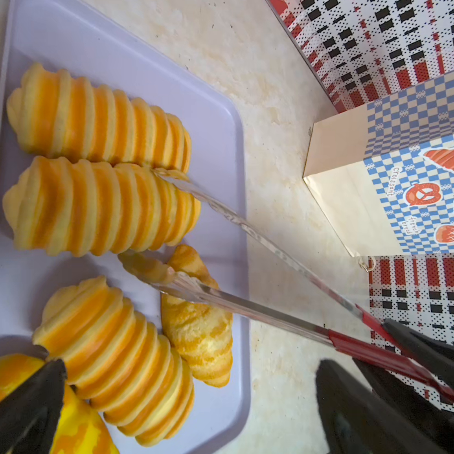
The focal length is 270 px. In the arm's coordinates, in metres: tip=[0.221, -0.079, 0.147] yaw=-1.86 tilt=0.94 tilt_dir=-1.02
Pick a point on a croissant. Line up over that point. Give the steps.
Croissant: pixel (73, 120)
Where the gripper would land: (80, 334)
Error right in the picture ≈ -0.014 m
Error up in the picture ≈ 0.129 m
Picture right, in the arm's axes = (cos(yaw), sin(yaw)) = (cos(-1.86), sin(-1.86)) = (-0.285, -0.958)
Picture up, in the arm's axes = (-sin(yaw), cos(yaw)) = (0.958, -0.285)
Move = error right × picture right + error up × picture up = -0.014 × (-0.285, -0.958) + 0.129 × (0.958, -0.285) = (0.128, -0.023) m
Goal = tip + move = (0.221, -0.079) + (0.128, -0.023) = (0.349, -0.102) m
Distance to move = √(0.128² + (-0.023)²) = 0.130 m
Lined up before moving (within 0.02 m)? 0.130 ≥ 0.02, so no
